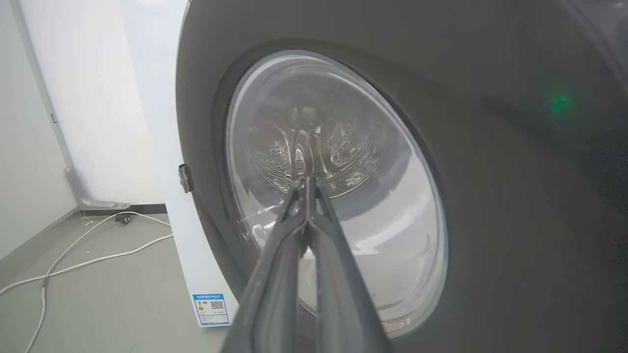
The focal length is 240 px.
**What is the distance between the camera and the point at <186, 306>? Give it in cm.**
67.4 centimeters

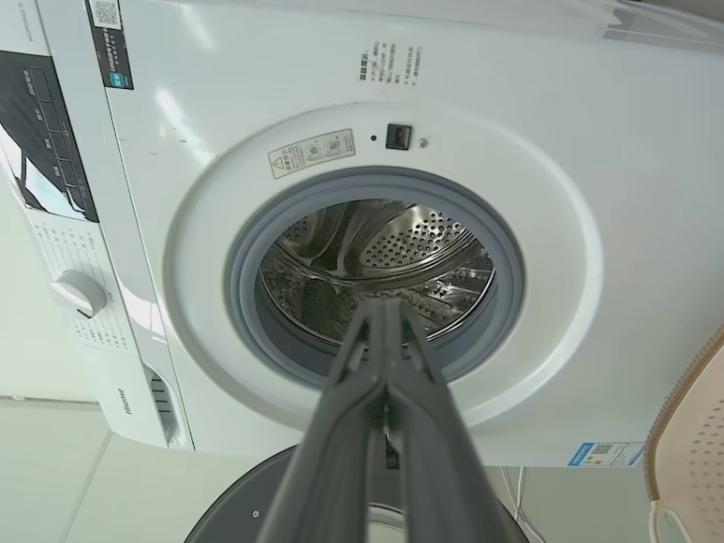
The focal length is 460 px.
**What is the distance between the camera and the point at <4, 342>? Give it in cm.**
116.2 centimeters

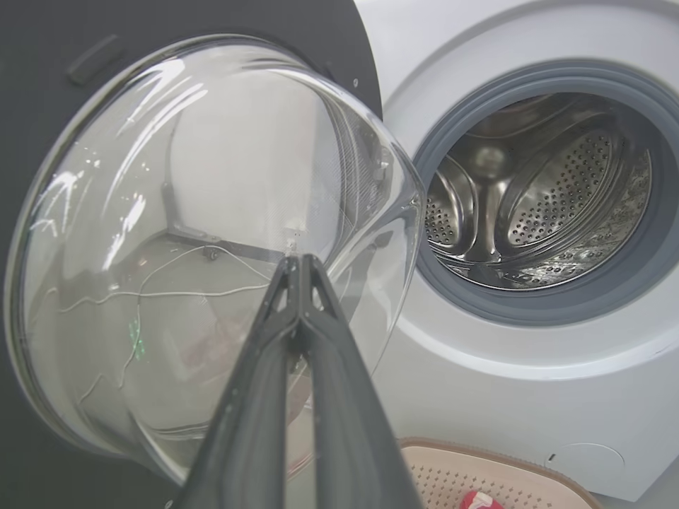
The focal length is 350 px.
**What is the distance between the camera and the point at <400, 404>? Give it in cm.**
61.2 centimeters

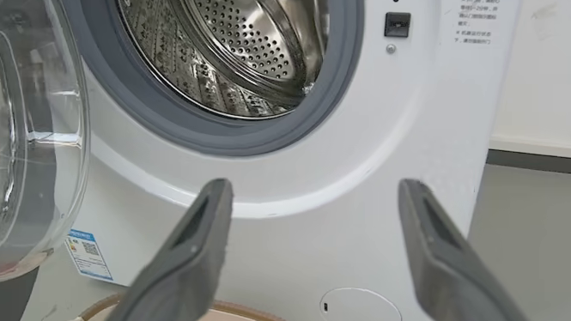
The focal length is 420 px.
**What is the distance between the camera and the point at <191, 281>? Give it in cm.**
8.5 centimeters

